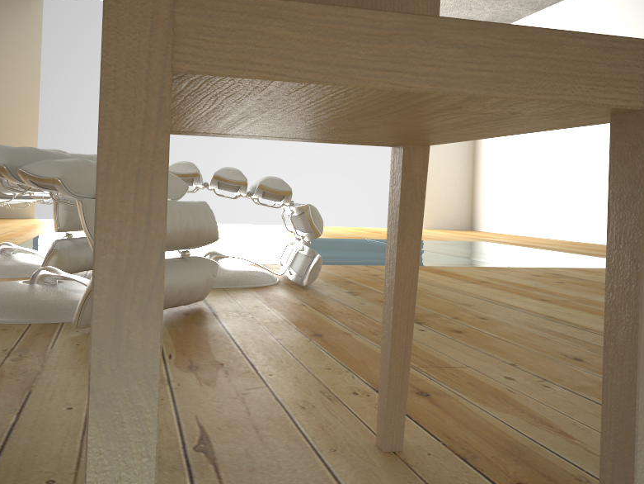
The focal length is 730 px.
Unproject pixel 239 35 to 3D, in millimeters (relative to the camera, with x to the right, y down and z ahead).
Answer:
(-49, -122, 427)

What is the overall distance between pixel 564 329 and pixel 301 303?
2.51 ft

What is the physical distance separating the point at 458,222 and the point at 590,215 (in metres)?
2.47

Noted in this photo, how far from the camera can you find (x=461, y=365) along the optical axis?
1.47 metres

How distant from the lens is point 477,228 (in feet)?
30.0

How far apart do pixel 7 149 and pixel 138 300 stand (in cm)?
149

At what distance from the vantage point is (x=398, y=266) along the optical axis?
91 centimetres

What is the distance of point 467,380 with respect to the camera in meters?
1.35

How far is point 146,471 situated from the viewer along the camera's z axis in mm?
428

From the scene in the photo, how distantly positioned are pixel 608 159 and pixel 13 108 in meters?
6.10

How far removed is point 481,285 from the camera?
293 cm

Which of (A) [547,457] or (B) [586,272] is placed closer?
(A) [547,457]

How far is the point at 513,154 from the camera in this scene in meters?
8.32

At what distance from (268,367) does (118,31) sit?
1047 mm

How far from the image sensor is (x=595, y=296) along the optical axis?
8.89 feet

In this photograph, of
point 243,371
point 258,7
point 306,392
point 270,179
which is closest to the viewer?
point 258,7

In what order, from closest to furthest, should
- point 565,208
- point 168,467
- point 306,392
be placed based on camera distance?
point 168,467, point 306,392, point 565,208

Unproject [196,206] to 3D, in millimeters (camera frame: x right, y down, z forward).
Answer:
(-343, -96, 1996)

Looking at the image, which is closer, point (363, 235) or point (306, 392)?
point (306, 392)

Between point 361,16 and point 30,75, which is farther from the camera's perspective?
point 30,75

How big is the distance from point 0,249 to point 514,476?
2.43 meters

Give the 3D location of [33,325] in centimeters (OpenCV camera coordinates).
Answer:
(-67, 19, 172)

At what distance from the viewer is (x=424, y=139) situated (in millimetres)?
809
